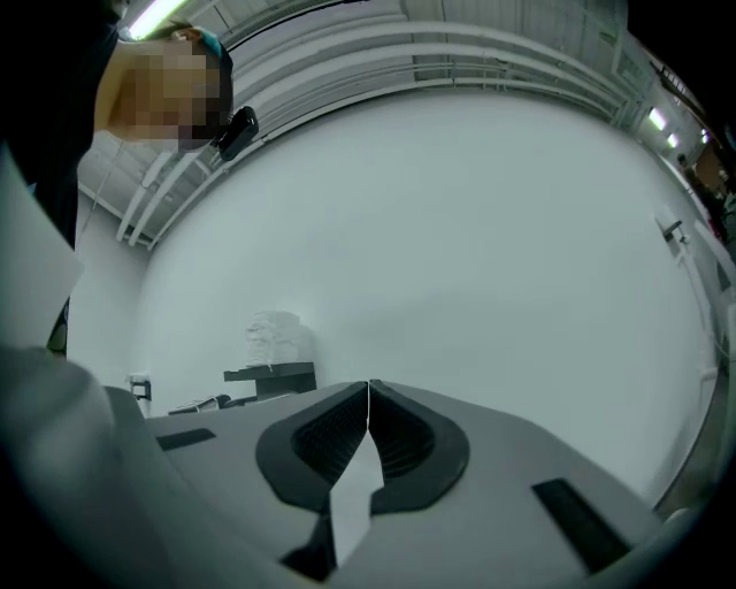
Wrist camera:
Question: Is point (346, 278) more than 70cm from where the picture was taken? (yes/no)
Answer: no

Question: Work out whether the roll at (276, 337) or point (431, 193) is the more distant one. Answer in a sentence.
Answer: Point (431, 193) sits farther back.

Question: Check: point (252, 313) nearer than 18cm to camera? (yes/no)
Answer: no

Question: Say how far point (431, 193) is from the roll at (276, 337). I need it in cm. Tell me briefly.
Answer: Just about 48.0cm.

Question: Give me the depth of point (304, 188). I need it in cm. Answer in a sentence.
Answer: I'd estimate 54.7cm.

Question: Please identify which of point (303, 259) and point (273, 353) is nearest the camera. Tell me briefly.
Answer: point (273, 353)

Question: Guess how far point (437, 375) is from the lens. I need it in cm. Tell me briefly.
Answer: Roughly 27.0cm.

